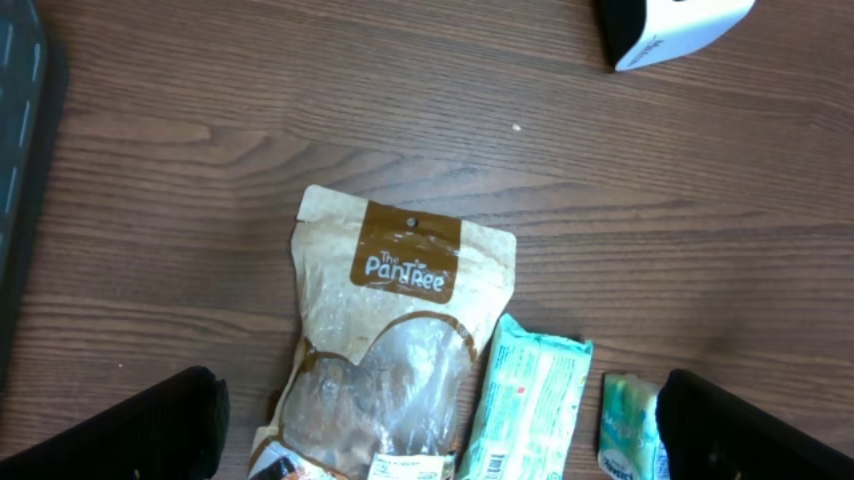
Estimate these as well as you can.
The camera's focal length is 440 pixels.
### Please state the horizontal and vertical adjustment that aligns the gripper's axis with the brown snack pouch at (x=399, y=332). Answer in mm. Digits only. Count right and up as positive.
(-19, -106)

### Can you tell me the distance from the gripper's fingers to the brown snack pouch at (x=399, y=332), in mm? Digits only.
190

